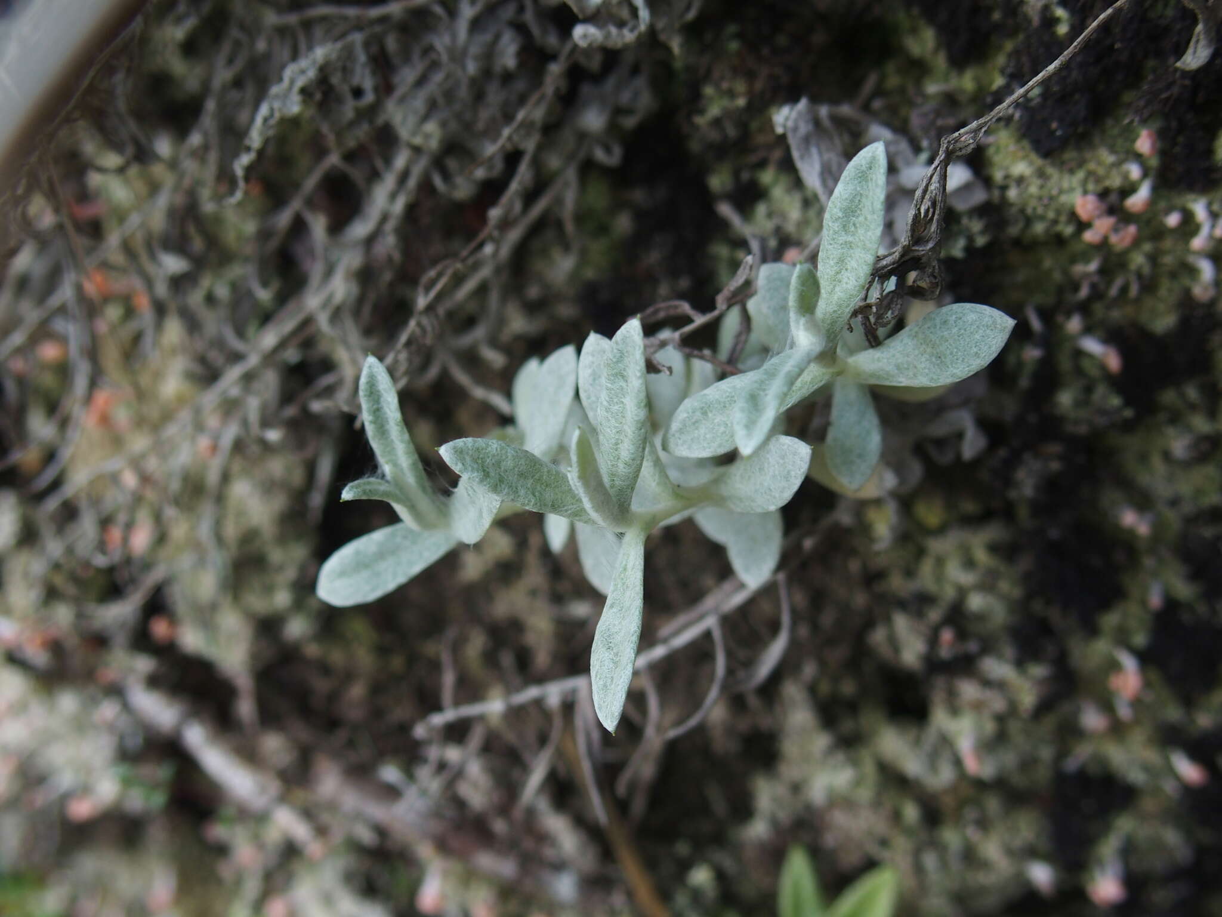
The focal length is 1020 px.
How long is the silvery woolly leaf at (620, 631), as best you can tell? 0.7 inches
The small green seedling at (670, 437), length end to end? 2.5 inches
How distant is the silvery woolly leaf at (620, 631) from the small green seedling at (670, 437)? 0.7 inches
